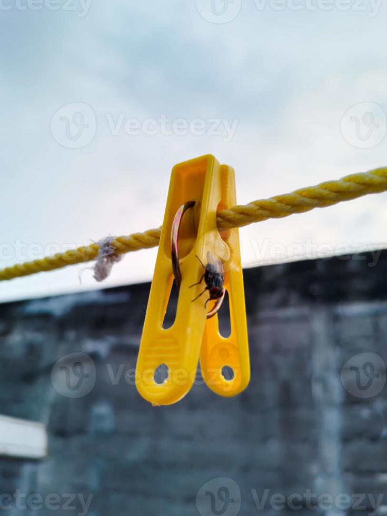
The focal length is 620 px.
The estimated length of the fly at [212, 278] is 11 millimeters.
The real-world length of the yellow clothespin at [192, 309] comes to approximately 52 millimeters.
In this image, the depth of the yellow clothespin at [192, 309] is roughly 124 millimeters.
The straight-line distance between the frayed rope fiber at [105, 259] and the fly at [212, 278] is 56 millimeters.
